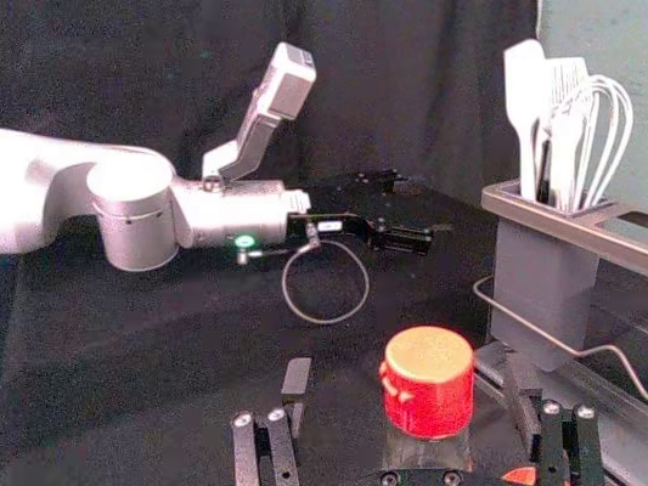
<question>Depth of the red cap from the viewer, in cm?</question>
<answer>14.8</answer>
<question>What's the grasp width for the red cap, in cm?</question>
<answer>2.9</answer>
